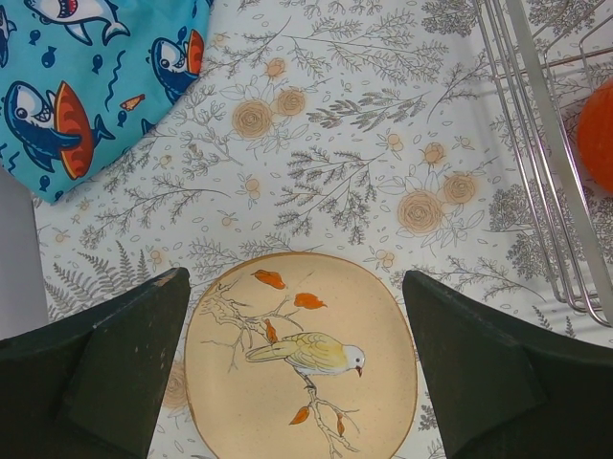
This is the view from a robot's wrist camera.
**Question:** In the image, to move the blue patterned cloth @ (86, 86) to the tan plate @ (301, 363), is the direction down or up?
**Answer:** down

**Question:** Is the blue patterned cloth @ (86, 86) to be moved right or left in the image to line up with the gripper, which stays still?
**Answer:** right

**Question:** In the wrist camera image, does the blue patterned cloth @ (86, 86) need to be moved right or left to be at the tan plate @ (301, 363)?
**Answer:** right

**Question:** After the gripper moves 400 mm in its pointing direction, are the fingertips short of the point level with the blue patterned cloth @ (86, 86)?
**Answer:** no

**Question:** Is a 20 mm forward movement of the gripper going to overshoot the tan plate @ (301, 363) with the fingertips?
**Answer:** no

